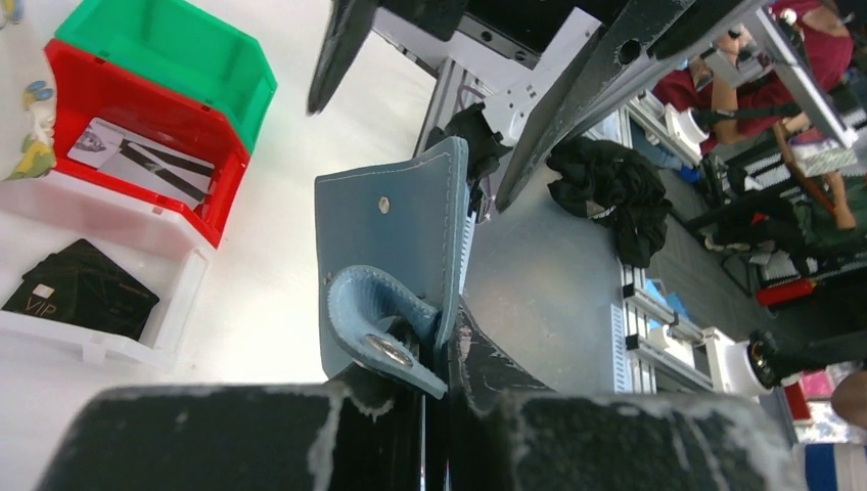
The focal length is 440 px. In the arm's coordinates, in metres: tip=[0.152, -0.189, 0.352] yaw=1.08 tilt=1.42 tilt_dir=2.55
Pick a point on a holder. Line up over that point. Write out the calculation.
Holder: at (394, 230)
Spot straight below the gripper: (234, 423)
Error right in the picture ≈ -0.027 m (as if seen from straight overhead; perspective puts the point's pixel right of the landing spot)
Error up in the picture ≈ 0.010 m
Picture right, in the arm's axes = (cos(yaw), sin(yaw)) = (cos(1.08), sin(1.08)) = (0.471, 0.882)
Picture up, in the arm's axes = (-sin(yaw), cos(yaw)) = (-0.882, 0.471)
Move = error right * picture right + error up * picture up = -0.027 * (0.471, 0.882) + 0.010 * (-0.882, 0.471) = (-0.022, -0.019) m
Target = tip + move = (0.152, -0.189) + (-0.022, -0.019) = (0.130, -0.208) m
Length of the move = sqrt((-0.022)^2 + (-0.019)^2) = 0.029 m
Lined up before the move (within 0.02 m)? 0.029 >= 0.02, so no
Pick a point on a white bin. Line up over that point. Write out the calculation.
White bin: at (182, 292)
Spot straight below the gripper: (234, 423)
Error right in the picture ≈ -0.072 m
Error up in the picture ≈ 0.100 m
Picture right, in the arm's axes = (cos(yaw), sin(yaw)) = (cos(1.08), sin(1.08)) = (0.471, 0.882)
Picture up, in the arm's axes = (-sin(yaw), cos(yaw)) = (-0.882, 0.471)
Move = error right * picture right + error up * picture up = -0.072 * (0.471, 0.882) + 0.100 * (-0.882, 0.471) = (-0.122, -0.016) m
Target = tip + move = (0.152, -0.189) + (-0.122, -0.016) = (0.030, -0.205) m
Length of the move = sqrt((-0.122)^2 + (-0.016)^2) = 0.123 m
Lined up before the move (within 0.02 m)? 0.123 >= 0.02, so no
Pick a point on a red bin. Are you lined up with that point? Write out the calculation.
Red bin: at (143, 165)
Spot straight below the gripper: (234, 423)
Error right in the picture ≈ -0.138 m
Error up in the picture ≈ 0.235 m
Picture right, in the arm's axes = (cos(yaw), sin(yaw)) = (cos(1.08), sin(1.08)) = (0.471, 0.882)
Picture up, in the arm's axes = (-sin(yaw), cos(yaw)) = (-0.882, 0.471)
Move = error right * picture right + error up * picture up = -0.138 * (0.471, 0.882) + 0.235 * (-0.882, 0.471) = (-0.272, -0.011) m
Target = tip + move = (0.152, -0.189) + (-0.272, -0.011) = (-0.120, -0.200) m
Length of the move = sqrt((-0.272)^2 + (-0.011)^2) = 0.272 m
Lined up (within 0.02 m)? 0.272 >= 0.02, so no
